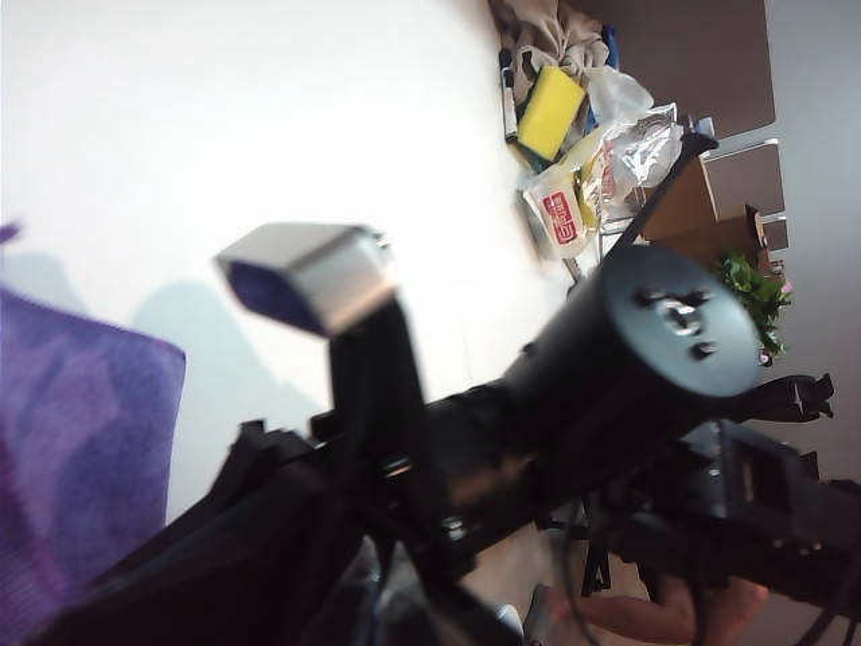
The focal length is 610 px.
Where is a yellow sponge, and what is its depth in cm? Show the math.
Location: (552, 111)
Endpoints: (534, 152), (566, 74)
Size in pixels = √((566 − 534)² + (152 − 74)²) = 84 px
Actual size ≈ 10.8 cm
Distance from the camera = focal length × actual size ÷ size in pixels = 610 × 10.8 ÷ 84 = 78.4 cm
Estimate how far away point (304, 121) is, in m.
0.45
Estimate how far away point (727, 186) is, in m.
2.13
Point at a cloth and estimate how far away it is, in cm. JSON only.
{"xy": [74, 458], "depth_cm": 25.2}
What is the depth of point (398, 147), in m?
0.57
